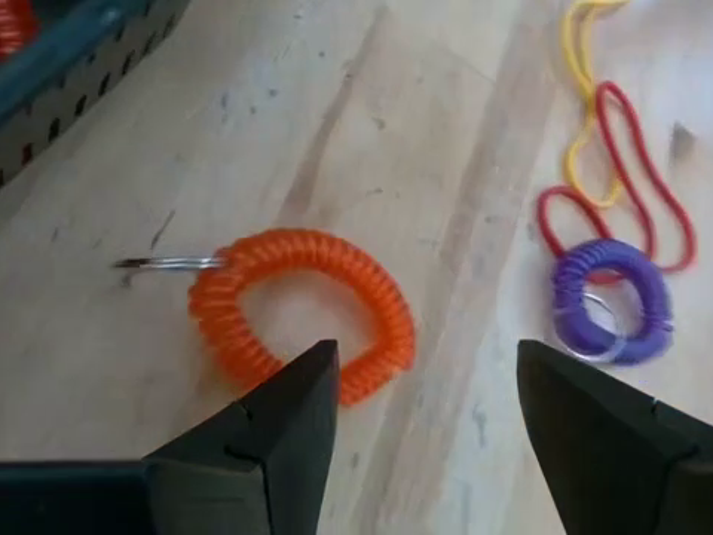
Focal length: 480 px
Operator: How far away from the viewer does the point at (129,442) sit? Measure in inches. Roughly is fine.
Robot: About 4 inches
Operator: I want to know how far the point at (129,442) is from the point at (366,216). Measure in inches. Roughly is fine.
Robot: About 3 inches
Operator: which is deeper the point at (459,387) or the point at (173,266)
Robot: The point at (459,387)
